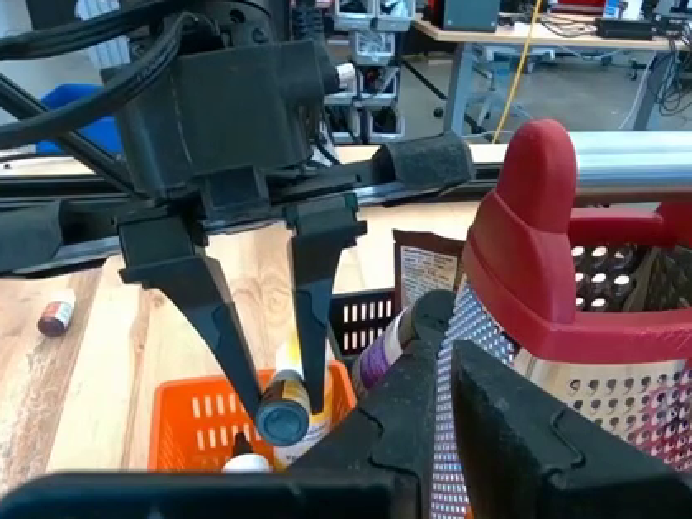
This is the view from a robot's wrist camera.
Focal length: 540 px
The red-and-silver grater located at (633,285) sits 25.8 cm from the camera.
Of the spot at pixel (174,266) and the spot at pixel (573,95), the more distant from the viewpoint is the spot at pixel (573,95).
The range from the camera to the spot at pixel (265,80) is 15.6 cm.
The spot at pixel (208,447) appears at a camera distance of 33.8 cm.
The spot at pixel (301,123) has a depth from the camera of 16.8 cm.
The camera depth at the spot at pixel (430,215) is 62.4 cm.
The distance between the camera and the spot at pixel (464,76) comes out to 235.5 cm.
